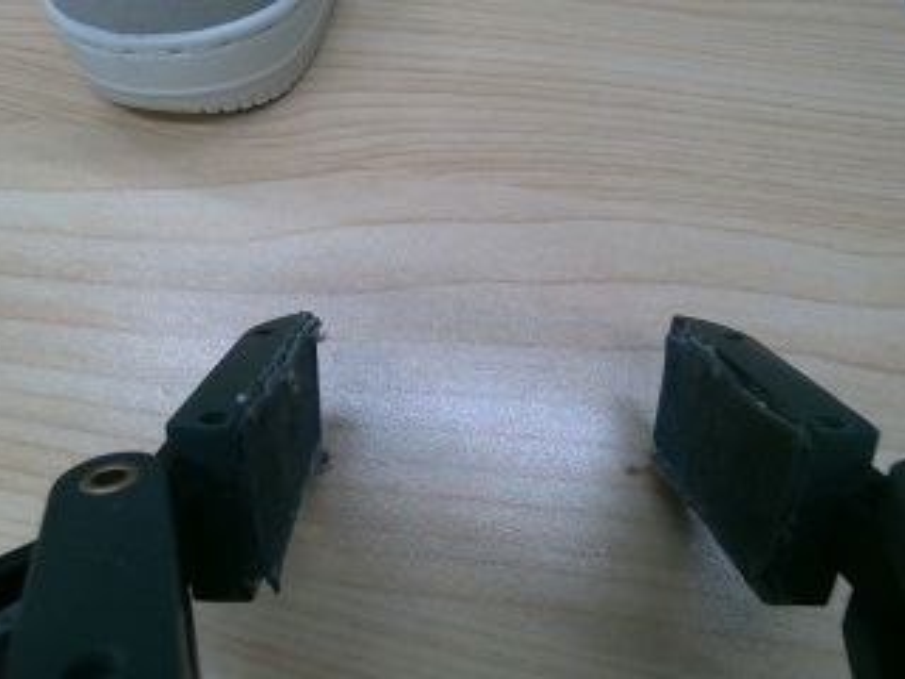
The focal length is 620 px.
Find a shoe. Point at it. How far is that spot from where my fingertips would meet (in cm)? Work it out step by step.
Where the fingertips would meet: at (488, 375), depth ≈ 11.2 cm
Shoe: at (173, 55), depth ≈ 12.7 cm
Ahead = object depth − fingertip depth = 12.7 − 11.2 = 1.5 cm
Right of the fingertips ≈ -6.4 cm
Down from the fingertips ≈ -6.5 cm
Distance = √(ahead² + right² + down²) = √(1.5² + (-6.4)² + (-6.5)²) = 9.2 cm
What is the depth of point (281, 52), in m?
0.137
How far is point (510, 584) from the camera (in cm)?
9.6
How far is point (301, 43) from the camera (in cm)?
14.2
